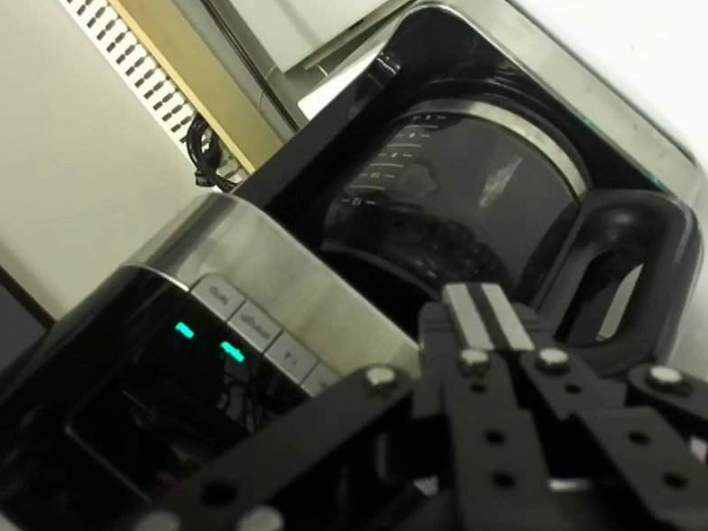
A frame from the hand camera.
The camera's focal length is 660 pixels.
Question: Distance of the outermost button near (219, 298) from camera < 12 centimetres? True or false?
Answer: False.

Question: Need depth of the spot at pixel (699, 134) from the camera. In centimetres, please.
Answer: 36.1 centimetres.

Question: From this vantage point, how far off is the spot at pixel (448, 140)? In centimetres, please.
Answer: 33.4 centimetres.

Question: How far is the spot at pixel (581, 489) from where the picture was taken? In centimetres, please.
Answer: 9.8 centimetres.

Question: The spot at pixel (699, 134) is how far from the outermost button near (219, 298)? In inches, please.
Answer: 11.4 inches.

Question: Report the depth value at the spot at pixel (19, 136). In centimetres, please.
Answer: 53.9 centimetres.

